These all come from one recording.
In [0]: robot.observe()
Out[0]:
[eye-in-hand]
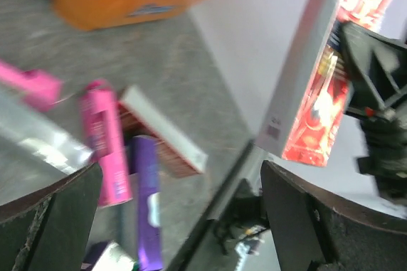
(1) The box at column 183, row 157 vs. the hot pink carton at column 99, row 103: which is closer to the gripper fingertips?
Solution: the hot pink carton
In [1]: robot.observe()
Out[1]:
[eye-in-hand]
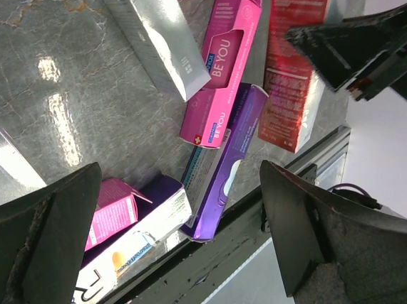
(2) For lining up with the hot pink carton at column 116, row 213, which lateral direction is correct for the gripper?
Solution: left
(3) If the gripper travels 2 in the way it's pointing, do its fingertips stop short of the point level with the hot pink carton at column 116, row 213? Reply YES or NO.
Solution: NO
